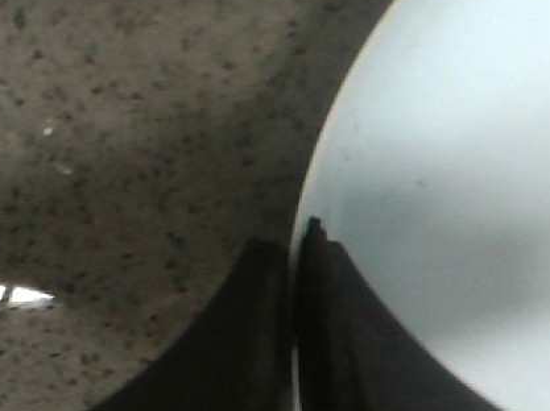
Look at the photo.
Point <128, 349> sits 14.3cm from the camera.
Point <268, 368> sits 8.0cm from the camera.
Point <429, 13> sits 13.5cm from the camera.
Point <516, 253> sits 15.0cm from the camera.
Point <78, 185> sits 13.6cm from the camera.
